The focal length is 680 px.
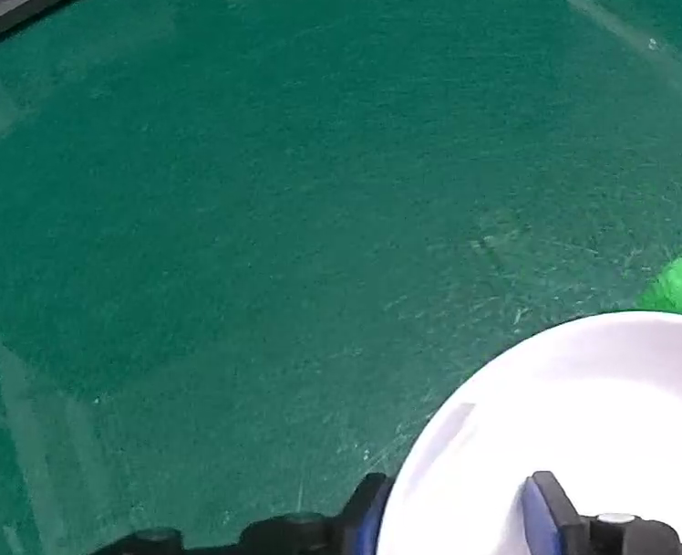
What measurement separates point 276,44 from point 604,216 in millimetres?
146

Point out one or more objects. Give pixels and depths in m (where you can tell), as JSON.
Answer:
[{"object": "white bowl", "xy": [635, 472], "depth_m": 0.134}, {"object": "green glass-topped table", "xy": [316, 170]}]

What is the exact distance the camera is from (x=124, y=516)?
0.190 metres

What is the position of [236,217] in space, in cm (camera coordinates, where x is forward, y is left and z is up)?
(23.0, 3.6, 2.0)

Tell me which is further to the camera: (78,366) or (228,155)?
(228,155)

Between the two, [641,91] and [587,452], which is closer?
[587,452]

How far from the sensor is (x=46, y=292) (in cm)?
22.8

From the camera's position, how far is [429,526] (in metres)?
0.130

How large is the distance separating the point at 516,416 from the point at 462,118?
13.3 centimetres

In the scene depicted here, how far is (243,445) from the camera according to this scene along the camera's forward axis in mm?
195

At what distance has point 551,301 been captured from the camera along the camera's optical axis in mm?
203

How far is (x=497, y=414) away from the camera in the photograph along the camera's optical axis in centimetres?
13.6

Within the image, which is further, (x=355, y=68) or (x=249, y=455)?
(x=355, y=68)

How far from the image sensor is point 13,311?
0.226 meters

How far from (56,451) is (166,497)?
0.140 feet

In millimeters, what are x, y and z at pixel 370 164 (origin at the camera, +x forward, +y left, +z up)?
(233, -10, 39)

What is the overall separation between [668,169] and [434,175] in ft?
0.277

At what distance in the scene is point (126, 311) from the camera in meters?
0.220
